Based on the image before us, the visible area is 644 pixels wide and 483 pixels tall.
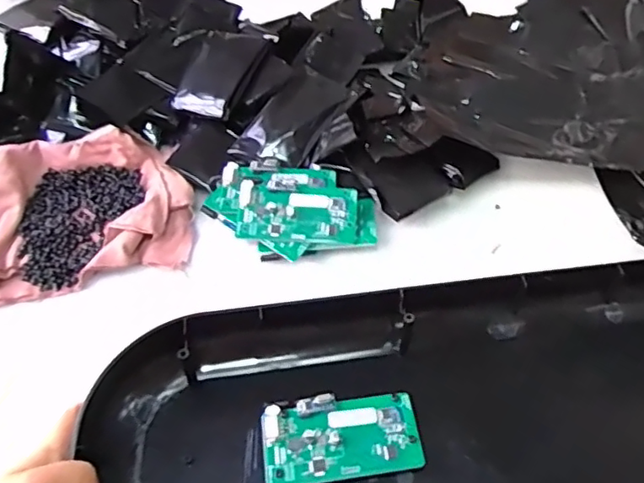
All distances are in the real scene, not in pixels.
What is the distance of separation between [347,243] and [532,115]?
0.206 metres

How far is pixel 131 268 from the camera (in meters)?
0.468

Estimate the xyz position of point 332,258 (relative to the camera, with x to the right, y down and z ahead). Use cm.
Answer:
(0.8, 1.3, 47.1)

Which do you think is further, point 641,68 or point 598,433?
point 598,433

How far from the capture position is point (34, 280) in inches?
18.37

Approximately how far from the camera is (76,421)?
34.1cm

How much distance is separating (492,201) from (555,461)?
0.302 metres

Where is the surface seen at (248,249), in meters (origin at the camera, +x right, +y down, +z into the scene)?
(-0.058, 0.006, 0.469)

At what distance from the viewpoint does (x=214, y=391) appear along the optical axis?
39.7 cm

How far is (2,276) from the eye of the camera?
0.462m

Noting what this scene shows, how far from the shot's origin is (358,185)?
0.496m

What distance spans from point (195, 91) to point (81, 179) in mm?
123

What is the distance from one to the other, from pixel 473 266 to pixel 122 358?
10.50 inches

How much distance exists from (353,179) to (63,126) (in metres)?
0.260

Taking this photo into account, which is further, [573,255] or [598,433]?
[598,433]

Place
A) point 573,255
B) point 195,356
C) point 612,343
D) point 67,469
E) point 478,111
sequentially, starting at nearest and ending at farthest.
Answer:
point 67,469, point 195,356, point 573,255, point 478,111, point 612,343

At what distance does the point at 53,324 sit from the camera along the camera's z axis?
46.1 centimetres

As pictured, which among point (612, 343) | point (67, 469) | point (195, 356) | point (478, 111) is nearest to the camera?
point (67, 469)

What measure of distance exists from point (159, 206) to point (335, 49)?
22.4 cm

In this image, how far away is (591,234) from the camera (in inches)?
18.94

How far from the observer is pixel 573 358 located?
24.13 inches

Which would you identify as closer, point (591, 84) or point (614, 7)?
point (591, 84)

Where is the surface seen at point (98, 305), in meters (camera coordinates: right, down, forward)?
(-0.170, 0.049, 0.463)
